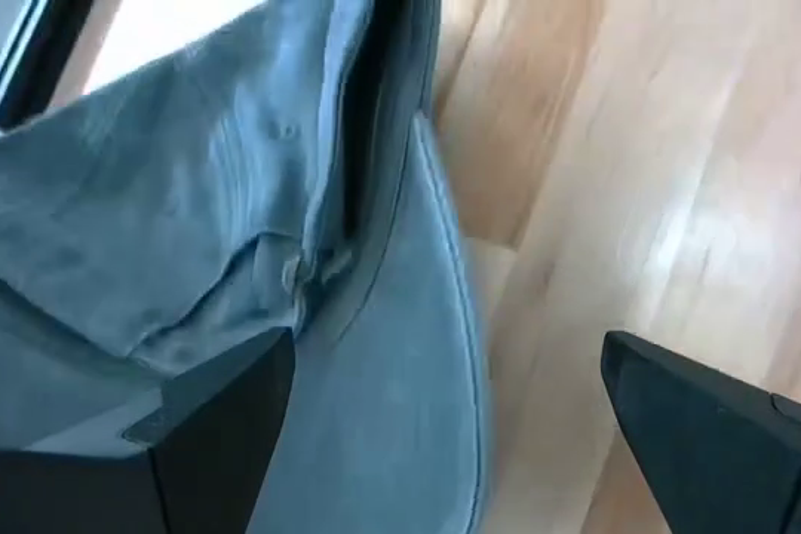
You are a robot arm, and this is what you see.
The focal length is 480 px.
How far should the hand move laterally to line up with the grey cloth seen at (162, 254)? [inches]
left 4.2

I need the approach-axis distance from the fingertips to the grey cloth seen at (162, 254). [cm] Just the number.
7.6

